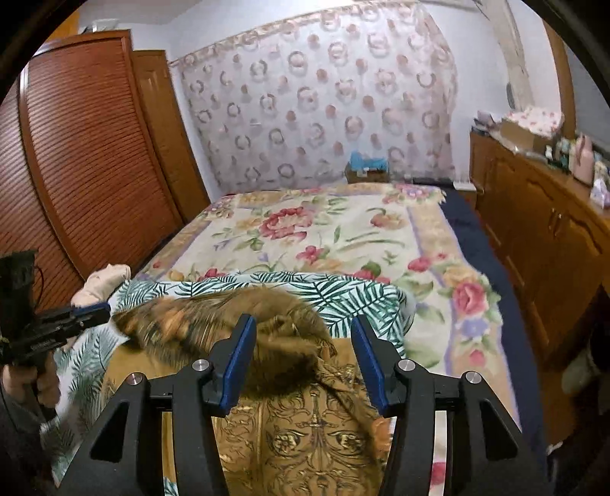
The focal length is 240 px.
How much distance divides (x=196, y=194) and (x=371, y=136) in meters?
1.58

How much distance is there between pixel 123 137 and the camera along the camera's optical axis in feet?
2.65

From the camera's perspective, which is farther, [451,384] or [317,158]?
[317,158]

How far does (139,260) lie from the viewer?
0.99 meters

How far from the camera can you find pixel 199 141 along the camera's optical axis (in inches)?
73.96

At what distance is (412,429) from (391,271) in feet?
2.15

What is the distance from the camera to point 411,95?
4.104 ft

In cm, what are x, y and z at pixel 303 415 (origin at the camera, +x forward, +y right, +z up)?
(14.6, 0.0, -11.1)

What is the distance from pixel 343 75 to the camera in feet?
4.29

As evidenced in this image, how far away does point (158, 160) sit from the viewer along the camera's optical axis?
1.06m

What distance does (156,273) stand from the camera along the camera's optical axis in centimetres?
85.0

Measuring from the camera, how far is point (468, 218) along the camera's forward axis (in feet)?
2.62

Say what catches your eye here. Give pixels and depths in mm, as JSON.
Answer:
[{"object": "gold brocade garment", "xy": [305, 431], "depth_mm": 136}]

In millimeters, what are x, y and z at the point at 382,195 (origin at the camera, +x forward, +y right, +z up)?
(1066, 381, 314)

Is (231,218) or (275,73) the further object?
(275,73)

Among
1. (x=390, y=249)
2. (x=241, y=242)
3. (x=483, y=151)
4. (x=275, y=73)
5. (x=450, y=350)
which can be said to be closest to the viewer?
(x=450, y=350)

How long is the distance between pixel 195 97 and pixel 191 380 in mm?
2335

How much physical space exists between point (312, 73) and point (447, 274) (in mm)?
1635
